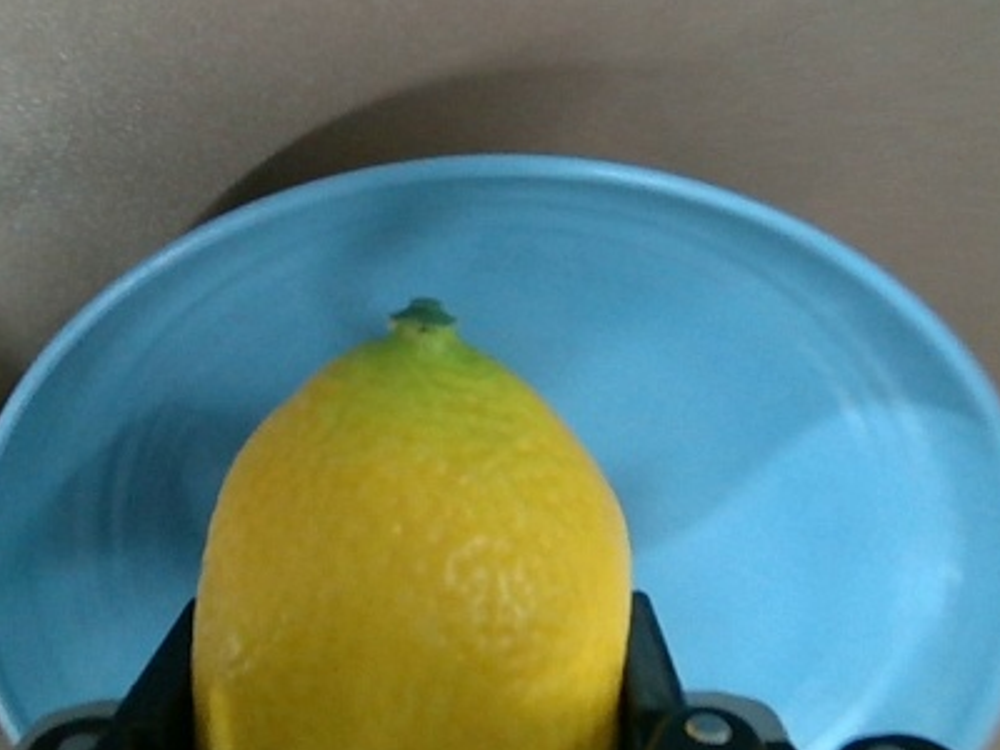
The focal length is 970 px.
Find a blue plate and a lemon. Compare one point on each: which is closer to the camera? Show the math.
Blue plate: at (813, 461), depth ≈ 18.7 cm
Lemon: at (418, 581), depth ≈ 12.3 cm
Depths: 12.3 < 18.7
Closer: lemon
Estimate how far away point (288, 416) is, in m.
0.14
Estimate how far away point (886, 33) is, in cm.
16.3
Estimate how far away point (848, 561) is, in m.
0.20
